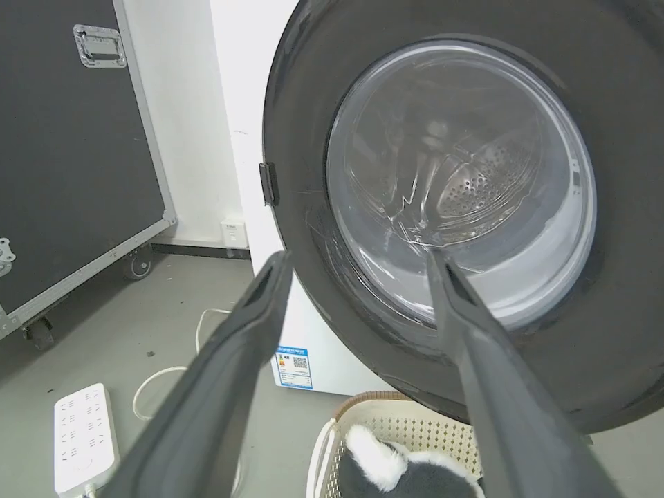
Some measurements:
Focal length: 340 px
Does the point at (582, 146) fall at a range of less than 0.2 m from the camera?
nope

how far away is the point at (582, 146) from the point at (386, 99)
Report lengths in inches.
approx. 9.7 in

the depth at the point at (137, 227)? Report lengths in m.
approx. 1.150 m

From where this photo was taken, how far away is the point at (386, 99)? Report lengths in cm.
approx. 43.1 cm

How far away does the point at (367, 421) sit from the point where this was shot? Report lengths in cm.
approx. 53.5 cm

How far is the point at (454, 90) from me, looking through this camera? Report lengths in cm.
approx. 40.4 cm

